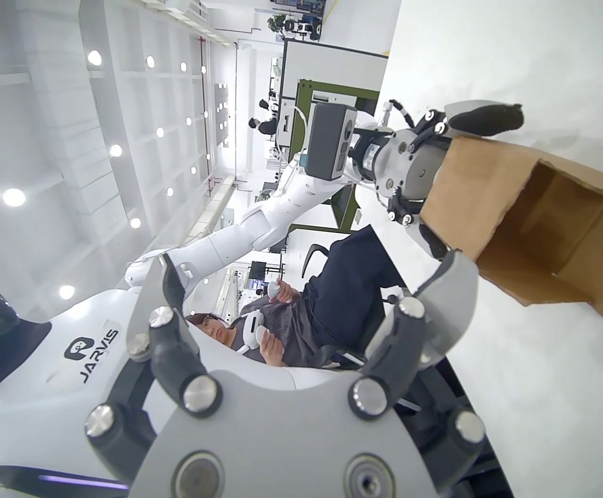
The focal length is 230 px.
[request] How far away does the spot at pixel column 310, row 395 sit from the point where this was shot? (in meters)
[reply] 0.058 meters
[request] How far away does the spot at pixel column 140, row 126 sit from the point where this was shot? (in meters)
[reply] 4.790 meters
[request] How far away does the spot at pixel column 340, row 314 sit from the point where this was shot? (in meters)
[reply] 0.776 meters
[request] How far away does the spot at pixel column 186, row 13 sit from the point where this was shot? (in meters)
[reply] 4.739 meters
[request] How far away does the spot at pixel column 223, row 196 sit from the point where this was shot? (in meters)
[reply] 6.748 meters
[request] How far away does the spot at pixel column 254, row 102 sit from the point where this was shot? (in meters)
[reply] 6.274 meters
